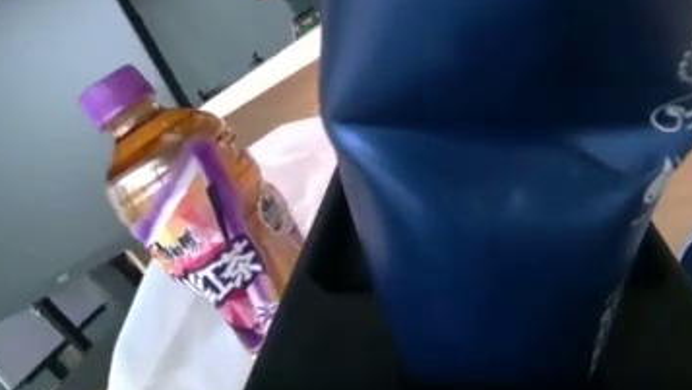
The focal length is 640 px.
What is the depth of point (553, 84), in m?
0.051
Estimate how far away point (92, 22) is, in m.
0.583
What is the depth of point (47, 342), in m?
1.134
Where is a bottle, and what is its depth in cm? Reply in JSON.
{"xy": [200, 210], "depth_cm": 28.1}
